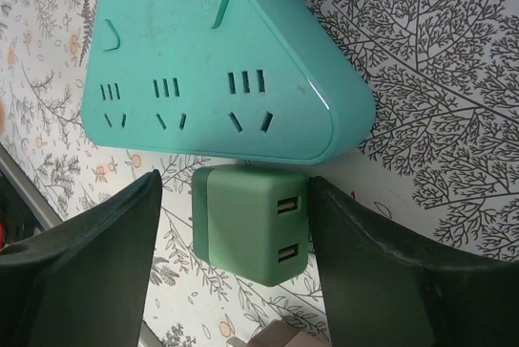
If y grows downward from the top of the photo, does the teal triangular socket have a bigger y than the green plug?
no

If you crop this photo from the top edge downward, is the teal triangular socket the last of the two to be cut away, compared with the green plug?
no

